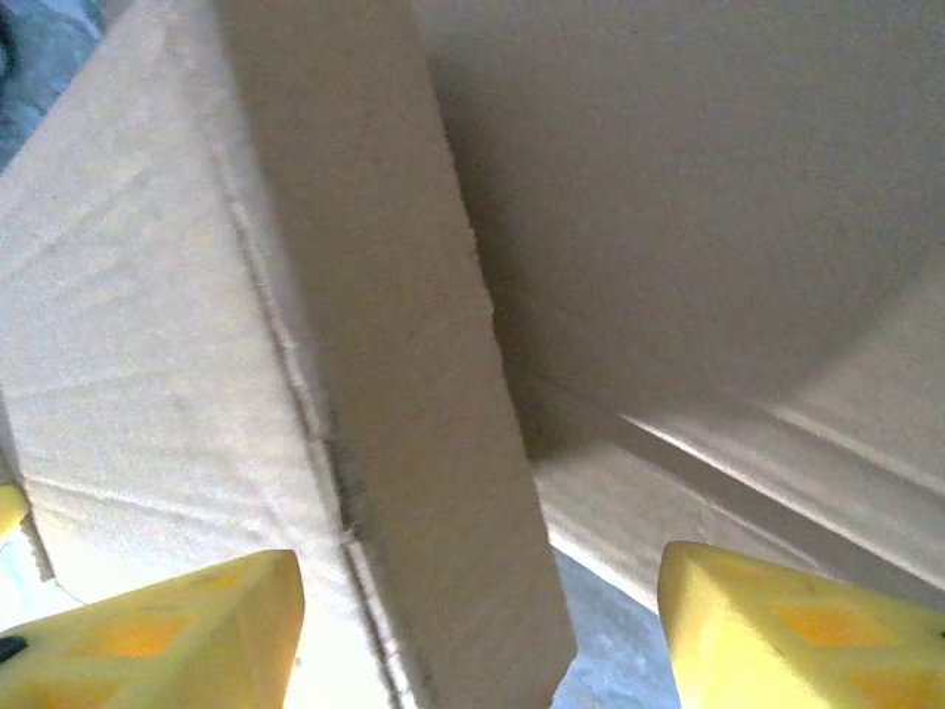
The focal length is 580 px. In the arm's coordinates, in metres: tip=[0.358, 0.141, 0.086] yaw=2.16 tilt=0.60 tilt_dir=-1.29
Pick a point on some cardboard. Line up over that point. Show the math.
Cardboard: at (257, 118)
Where the gripper would land: (623, 430)
Gap right in the picture ≈ -0.031 m
Gap up in the picture ≈ 0.071 m
Picture right, in the arm's axes = (cos(yaw), sin(yaw)) = (cos(2.16), sin(2.16)) = (-0.556, 0.831)
Picture up, in the arm's axes = (-sin(yaw), cos(yaw)) = (-0.831, -0.556)
Move = gap right * picture right + gap up * picture up = -0.031 * (-0.556, 0.831) + 0.071 * (-0.831, -0.556) = (-0.042, -0.065) m
New position = tip + move = (0.358, 0.141) + (-0.042, -0.065) = (0.316, 0.076) m
Length of the move = sqrt((-0.042)^2 + (-0.065)^2) = 0.077 m
Already lined up (within 0.02 m)? 0.077 >= 0.02, so no
